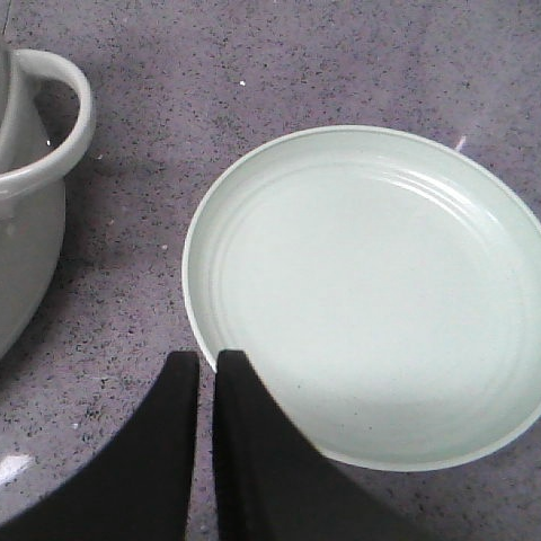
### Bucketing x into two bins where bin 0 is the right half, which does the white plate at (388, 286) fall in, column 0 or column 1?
column 0

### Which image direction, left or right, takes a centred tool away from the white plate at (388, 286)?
left

